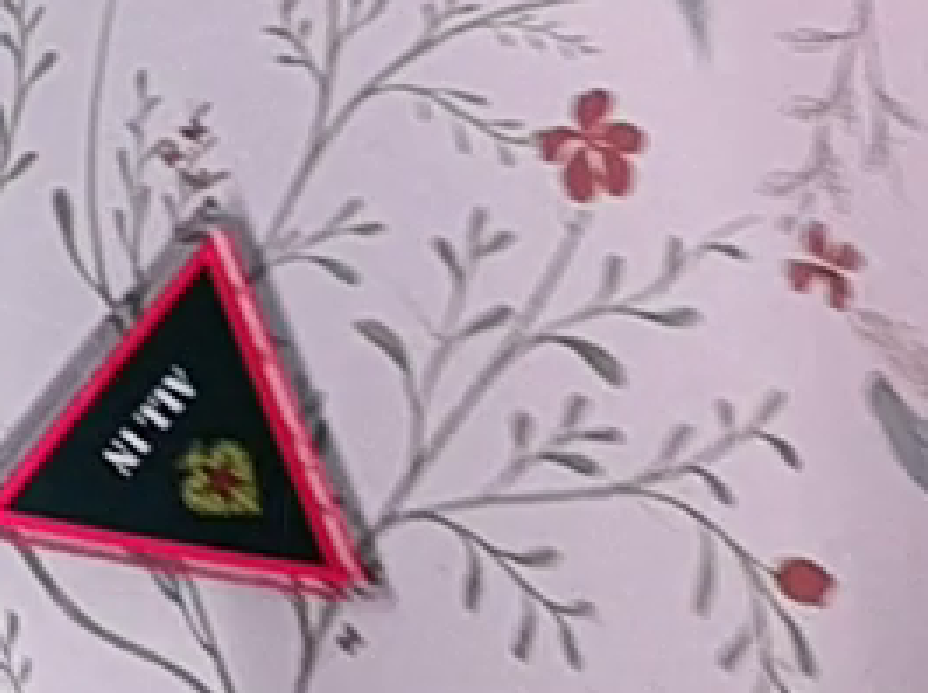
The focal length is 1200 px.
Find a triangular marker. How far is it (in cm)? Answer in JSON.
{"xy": [176, 456], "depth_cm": 18.7}
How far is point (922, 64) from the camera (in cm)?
20.2
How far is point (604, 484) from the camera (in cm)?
18.6
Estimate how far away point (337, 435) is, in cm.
19.0
